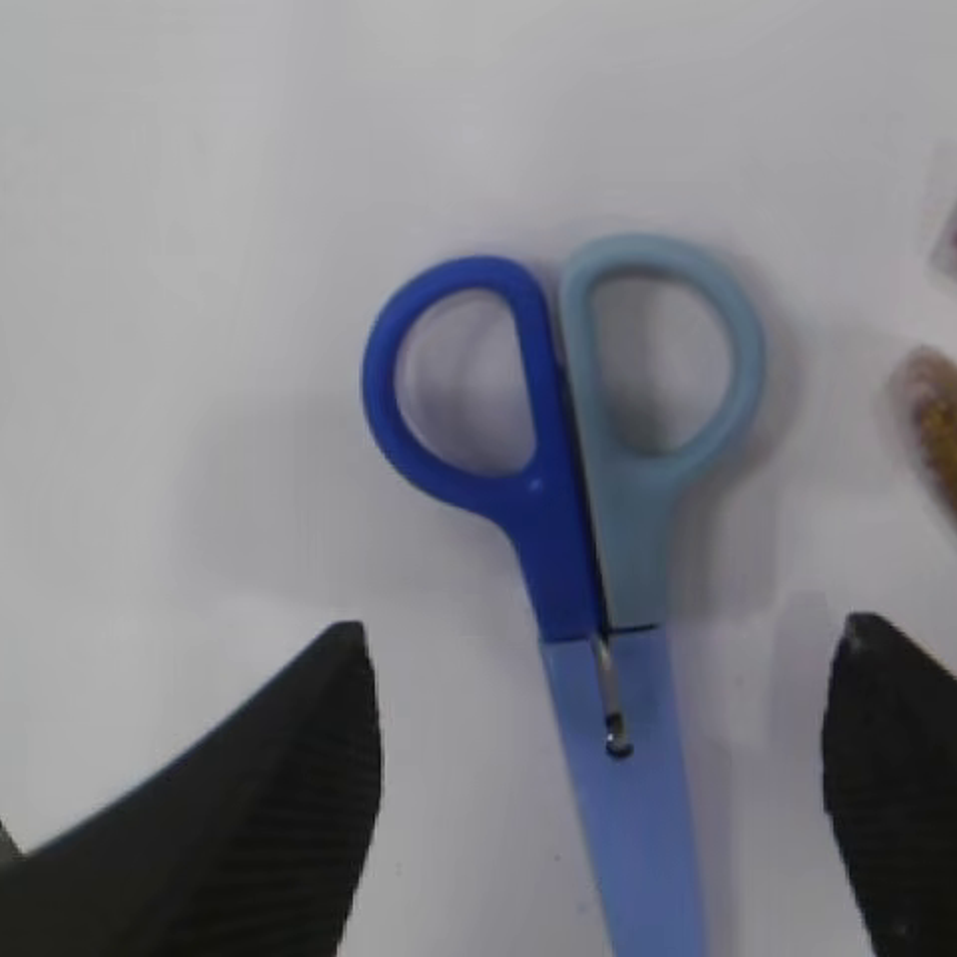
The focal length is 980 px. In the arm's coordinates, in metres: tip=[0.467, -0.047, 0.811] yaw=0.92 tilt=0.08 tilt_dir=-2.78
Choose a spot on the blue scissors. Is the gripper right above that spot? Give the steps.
Blue scissors: pixel (573, 519)
Where the gripper would land: (603, 578)
Error right in the image ~ -0.004 m
Error up in the image ~ 0.008 m
Image right, in the arm's axes = (cos(yaw), sin(yaw)) = (cos(0.92), sin(0.92)) = (0.606, 0.796)
Image up, in the arm's axes = (-sin(yaw), cos(yaw)) = (-0.796, 0.606)
Move = error right * image right + error up * image up = -0.004 * (0.606, 0.796) + 0.008 * (-0.796, 0.606) = (-0.009, 0.002) m
New position = tip + move = (0.467, -0.047) + (-0.009, 0.002) = (0.458, -0.045) m
Distance to move = sqrt((-0.009)**2 + 0.002**2) = 0.009 m
Lined up (within 0.02 m)? 0.009 < 0.02, so yes
